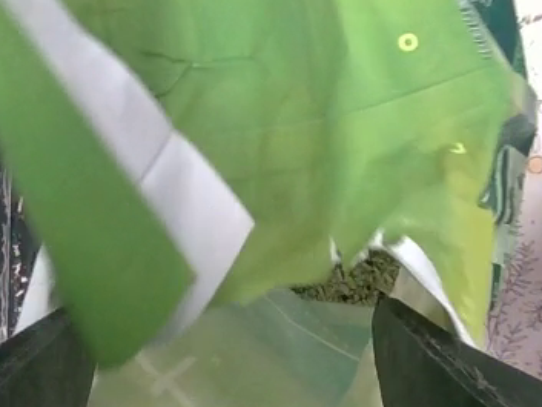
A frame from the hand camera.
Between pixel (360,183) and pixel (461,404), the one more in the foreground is pixel (461,404).
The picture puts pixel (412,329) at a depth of 0.120 m.
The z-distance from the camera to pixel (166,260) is 0.114 m.
